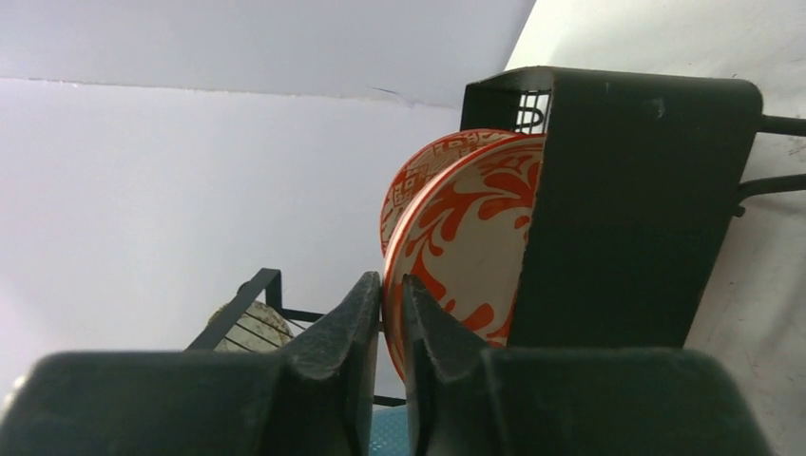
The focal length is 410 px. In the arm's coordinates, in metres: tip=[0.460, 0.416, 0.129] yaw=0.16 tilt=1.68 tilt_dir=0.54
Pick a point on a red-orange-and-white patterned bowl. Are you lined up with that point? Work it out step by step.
Red-orange-and-white patterned bowl: at (457, 241)
Where the gripper would land, going straight down: (701, 314)
Error right in the image ≈ 0.019 m, ignoring height (the point only appears left of the landing spot because of the viewpoint)
Error up in the image ≈ 0.007 m
Image right, in the arm's axes = (cos(yaw), sin(yaw)) = (cos(0.16), sin(0.16)) = (0.987, 0.159)
Image up, in the arm's axes = (-sin(yaw), cos(yaw)) = (-0.159, 0.987)
Move = error right * image right + error up * image up = 0.019 * (0.987, 0.159) + 0.007 * (-0.159, 0.987) = (0.018, 0.010) m
Goal = tip + move = (0.460, 0.416) + (0.018, 0.010) = (0.478, 0.426) m
Distance to move = sqrt(0.018^2 + 0.010^2) = 0.021 m
Lined up (within 0.02 m)? 0.021 >= 0.02, so no
